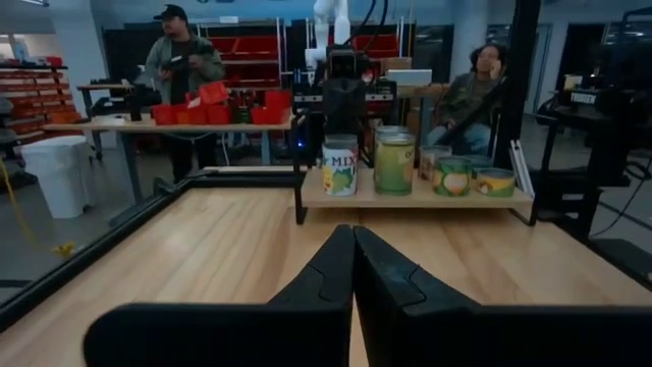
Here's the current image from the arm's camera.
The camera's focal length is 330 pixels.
Question: What is the depth value of the spot at 83,227?
a. 0.76 metres
b. 1.72 metres
c. 2.59 metres
d. 1.15 metres
Answer: c

Question: Between the spot at 75,186 and the spot at 58,68, how much farther out is the latter?
a. 2.62 metres
b. 0.67 metres
c. 5.15 metres
d. 1.33 metres
Answer: d

Question: Looking at this photo, what's the depth of the spot at 22,134?
a. 1.26 metres
b. 2.14 metres
c. 3.61 metres
d. 6.10 metres
Answer: c

Question: What is the distance between the camera and the spot at 116,291?
a. 0.29 metres
b. 0.41 metres
c. 0.59 metres
Answer: b

Question: Is the spot at 425,225 nearer the camera than the spot at 251,112, or is it the reverse?
a. the spot at 251,112
b. the spot at 425,225
Answer: b

